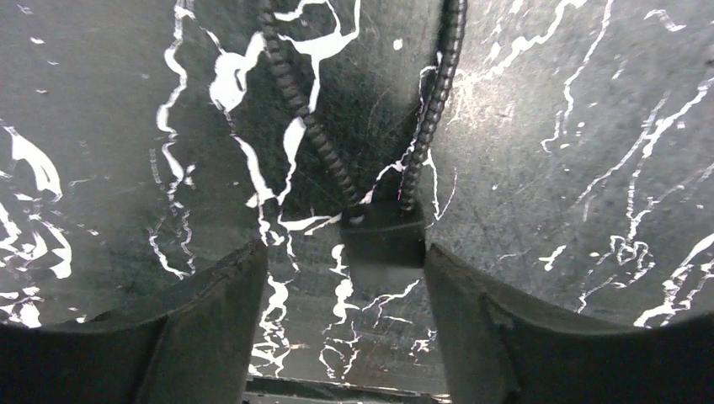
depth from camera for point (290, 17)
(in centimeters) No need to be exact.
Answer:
11 cm
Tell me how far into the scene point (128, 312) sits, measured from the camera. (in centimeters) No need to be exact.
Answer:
8 cm
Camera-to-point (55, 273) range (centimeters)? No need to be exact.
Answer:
18 cm
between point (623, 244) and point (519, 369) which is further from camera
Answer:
Point (623, 244)
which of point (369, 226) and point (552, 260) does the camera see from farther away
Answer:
Point (552, 260)
